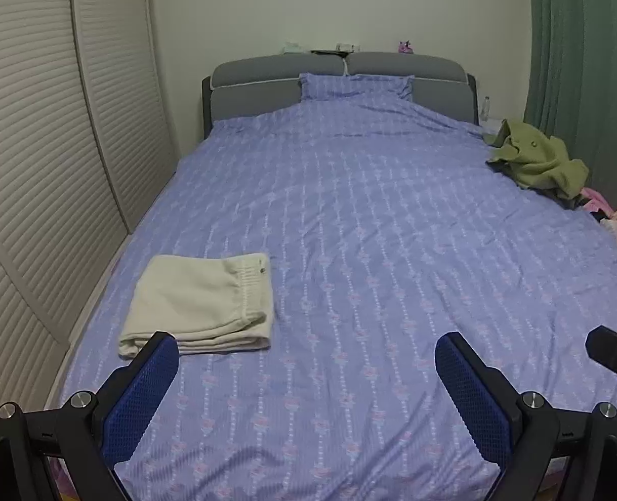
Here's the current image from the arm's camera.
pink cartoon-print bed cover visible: No
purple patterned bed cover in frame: Yes
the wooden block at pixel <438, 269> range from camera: Can't see any wooden block
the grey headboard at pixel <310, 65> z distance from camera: 176.4 cm
